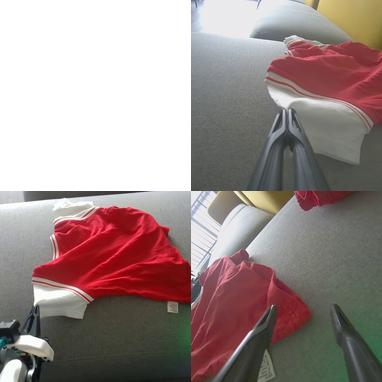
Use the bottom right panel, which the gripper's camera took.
> What depth would a depth sensor at the camera report for the surface at [340, 322]? Use meters. Roughly is fine.
0.08
> Need depth of the surface at [191, 292] from the camera. Use meters. Roughly is fine.
2.51
> i need the depth for the surface at [334, 286]
Use meters. Roughly is fine.
0.11
> How far is the surface at [207, 237] from where the picture was taken? Use meters. Roughly is fine.
3.03
